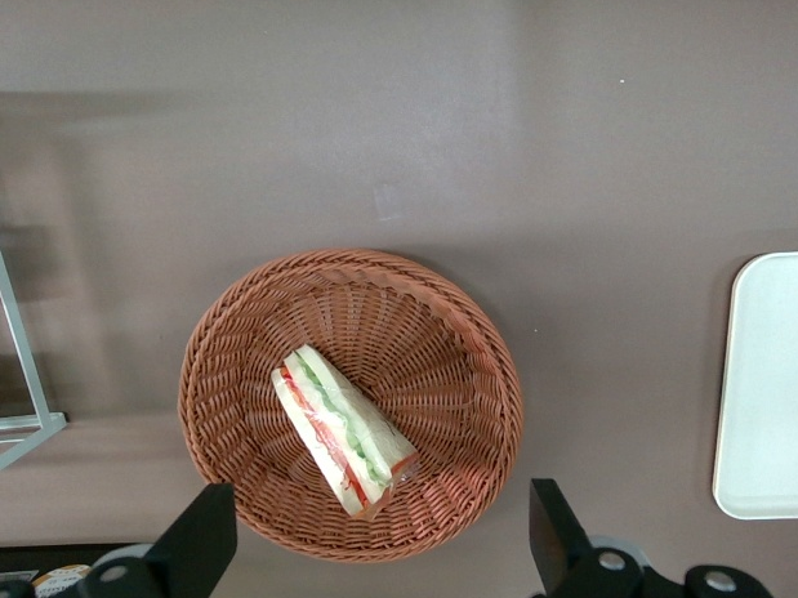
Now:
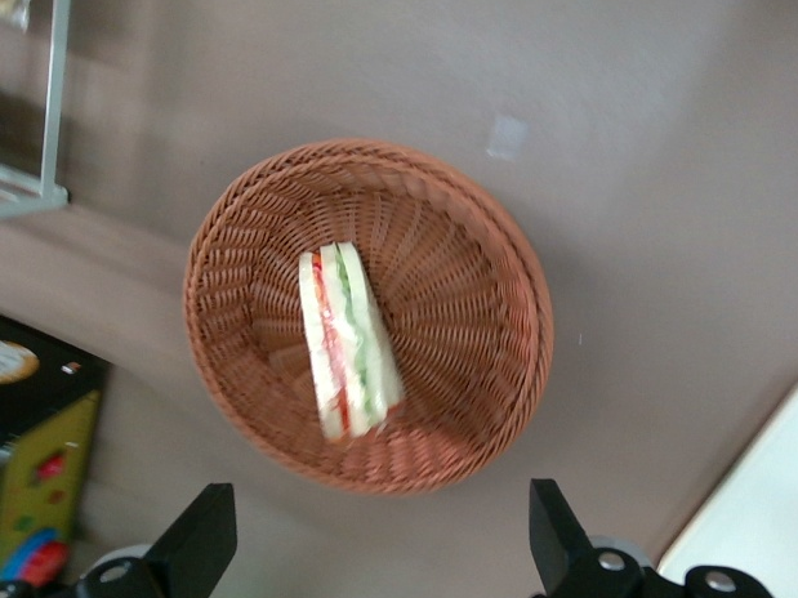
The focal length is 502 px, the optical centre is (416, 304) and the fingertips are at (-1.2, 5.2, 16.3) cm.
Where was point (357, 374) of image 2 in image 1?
[354, 450]
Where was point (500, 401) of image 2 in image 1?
[493, 415]
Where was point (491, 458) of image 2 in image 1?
[510, 466]
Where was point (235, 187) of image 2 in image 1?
[191, 345]
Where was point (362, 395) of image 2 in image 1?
[365, 465]
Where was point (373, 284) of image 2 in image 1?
[341, 369]
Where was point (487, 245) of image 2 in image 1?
[415, 293]
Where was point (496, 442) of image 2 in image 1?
[505, 451]
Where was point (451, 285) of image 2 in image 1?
[405, 338]
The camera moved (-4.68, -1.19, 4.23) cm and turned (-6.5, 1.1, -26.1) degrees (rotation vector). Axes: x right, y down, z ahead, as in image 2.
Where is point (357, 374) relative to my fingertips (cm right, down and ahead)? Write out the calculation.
Match in image 1: (354, 450)
Lens distortion: small
With the camera's turn undone = (354, 450) rotated by (6.5, -1.1, 26.1) degrees = (302, 349)
Shift in x = 302 - 357 = -55 px
Pixels from centre = 302 - 416 = -114 px
Depth = (focal length × move right - pixels from centre × move ahead) / shift = (502 × (-4.68) - (-114) × 4.23) / (-55) = (-2349.36 - (-482.22)) / (-55) = -1867.14 / (-55) = 33.9 cm
Right of the camera = (x - centre x) × depth / focal length = (357 - 416) × 33.9 / 502 = -4.0 cm
Down from the camera = (y - centre y) × depth / focal length = (374 - 304) × 33.9 / 502 = 4.7 cm
Offset = (right, down, depth) - fingertips = (-4.0, 4.7, 33.9) - (-1.2, 5.2, 16.3) = (-2.8, -0.5, 17.6) cm
Would the fingertips close on that exact spot? no
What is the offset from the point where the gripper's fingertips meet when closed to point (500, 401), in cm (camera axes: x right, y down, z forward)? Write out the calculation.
Match in image 1: (493, 415)
Lens distortion: small
With the camera's turn undone = (493, 415) rotated by (6.5, -1.1, 26.1) degrees = (439, 378)
Shift in x = 439 - 500 = -61 px
Pixels from centre = 439 - 416 = 23 px
Depth = (focal length × move right - pixels from centre × move ahead) / shift = (502 × (-4.68) - 23 × 4.23) / (-61) = (-2349.36 - 97.29) / (-61) = -2446.65 / (-61) = 40.1 cm
Right of the camera = (x - centre x) × depth / focal length = (500 - 416) × 40.1 / 502 = 6.7 cm
Down from the camera = (y - centre y) × depth / focal length = (401 - 304) × 40.1 / 502 = 7.7 cm
Offset = (right, down, depth) - fingertips = (6.7, 7.7, 40.1) - (-1.2, 5.2, 16.3) = (7.9, 2.5, 23.8) cm
Would the fingertips close on that exact spot? no
